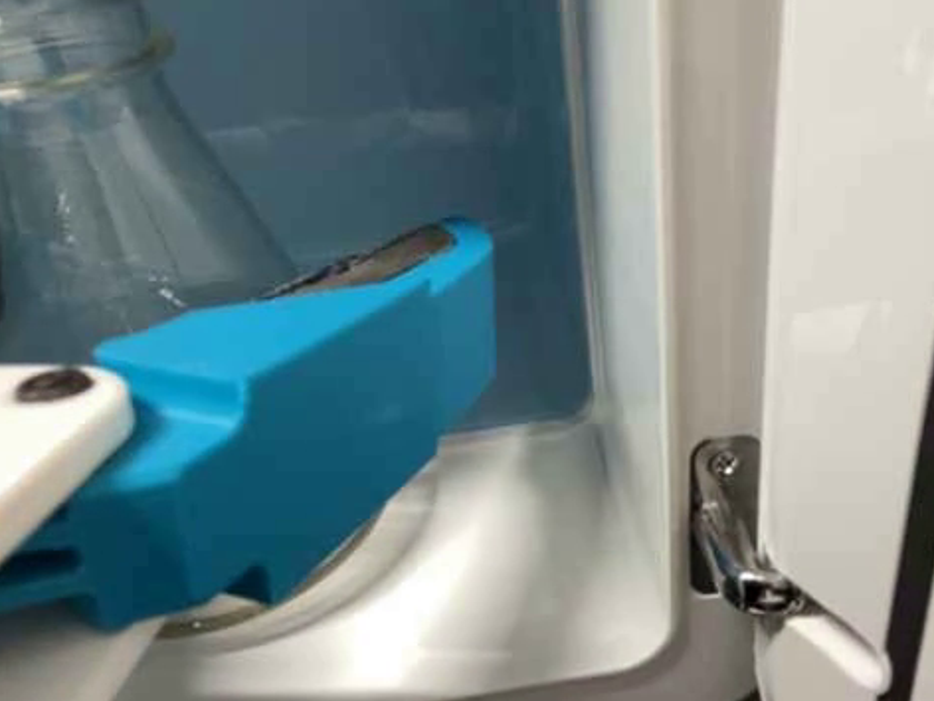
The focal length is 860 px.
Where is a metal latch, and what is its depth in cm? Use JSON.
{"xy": [756, 589], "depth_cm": 13.7}
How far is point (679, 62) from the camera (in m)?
0.111
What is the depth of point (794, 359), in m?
0.119
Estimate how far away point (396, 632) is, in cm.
17.7
